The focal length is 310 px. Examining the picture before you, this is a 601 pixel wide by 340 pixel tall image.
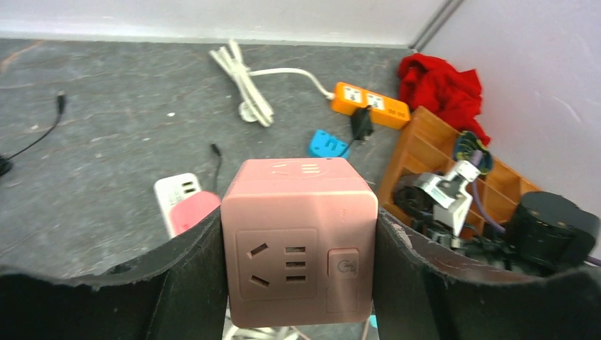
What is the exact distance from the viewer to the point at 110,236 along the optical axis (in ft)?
1.138

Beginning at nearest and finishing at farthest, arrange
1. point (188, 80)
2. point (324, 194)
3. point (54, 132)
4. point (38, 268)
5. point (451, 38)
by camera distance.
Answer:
point (324, 194) < point (38, 268) < point (54, 132) < point (188, 80) < point (451, 38)

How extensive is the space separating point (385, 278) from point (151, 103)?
0.445 m

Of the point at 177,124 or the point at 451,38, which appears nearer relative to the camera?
the point at 177,124

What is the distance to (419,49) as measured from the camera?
32.98 inches

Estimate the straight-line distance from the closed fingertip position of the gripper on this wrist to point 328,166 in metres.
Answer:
0.025

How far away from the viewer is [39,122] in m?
0.378

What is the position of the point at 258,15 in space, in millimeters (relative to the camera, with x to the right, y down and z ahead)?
(-88, -292, 572)

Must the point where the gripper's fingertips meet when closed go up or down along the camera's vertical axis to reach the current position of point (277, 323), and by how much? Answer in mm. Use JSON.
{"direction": "down", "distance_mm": 43}

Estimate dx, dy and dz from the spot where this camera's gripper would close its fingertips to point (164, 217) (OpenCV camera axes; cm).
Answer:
(-17.3, 3.9, 22.9)

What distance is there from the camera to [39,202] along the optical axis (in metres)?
0.337

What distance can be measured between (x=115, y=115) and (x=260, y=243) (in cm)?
40.4

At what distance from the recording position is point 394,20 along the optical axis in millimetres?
733

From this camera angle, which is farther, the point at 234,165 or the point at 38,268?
the point at 234,165

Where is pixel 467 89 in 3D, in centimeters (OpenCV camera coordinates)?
(33.9, -17.0, 63.8)

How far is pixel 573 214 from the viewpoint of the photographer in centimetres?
29.4

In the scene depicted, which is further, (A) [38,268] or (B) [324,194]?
(A) [38,268]

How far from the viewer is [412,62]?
0.658 metres

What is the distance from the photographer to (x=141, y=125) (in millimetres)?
427

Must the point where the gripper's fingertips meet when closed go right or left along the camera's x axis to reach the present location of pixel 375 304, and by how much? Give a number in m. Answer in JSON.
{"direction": "right", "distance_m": 0.031}

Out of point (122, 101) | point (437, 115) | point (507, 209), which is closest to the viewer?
point (122, 101)

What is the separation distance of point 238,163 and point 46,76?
0.280 m

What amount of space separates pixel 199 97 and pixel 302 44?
0.898 ft

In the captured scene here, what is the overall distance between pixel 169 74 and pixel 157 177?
184 mm

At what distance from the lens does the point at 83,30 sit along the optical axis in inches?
18.12

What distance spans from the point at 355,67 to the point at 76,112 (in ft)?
1.697

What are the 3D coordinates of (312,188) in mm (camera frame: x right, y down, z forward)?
(3, 7, 117)
